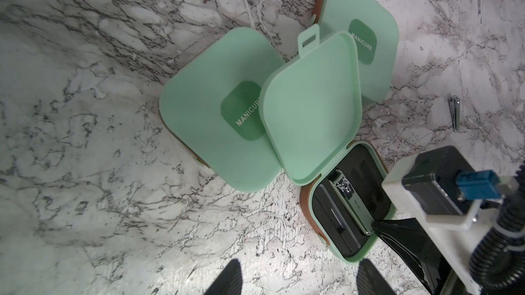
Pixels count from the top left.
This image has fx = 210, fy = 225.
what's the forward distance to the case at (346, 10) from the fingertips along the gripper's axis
Only counting the approach direction, the case at (346, 10) is forward of the fingertip plane by 193 millimeters.
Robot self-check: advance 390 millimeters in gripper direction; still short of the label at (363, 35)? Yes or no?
No
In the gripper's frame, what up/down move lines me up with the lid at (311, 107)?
The TCP, moving up or down in gripper coordinates to center on the lid at (311, 107), needs to go 38 millimeters up.
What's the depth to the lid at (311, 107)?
The camera sees the lid at (311, 107) at a depth of 177 millimeters.
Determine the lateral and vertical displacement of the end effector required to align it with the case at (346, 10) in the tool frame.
The in-plane displacement from the gripper axis to the case at (346, 10) amounts to 54 millimeters to the right and 111 millimeters up.
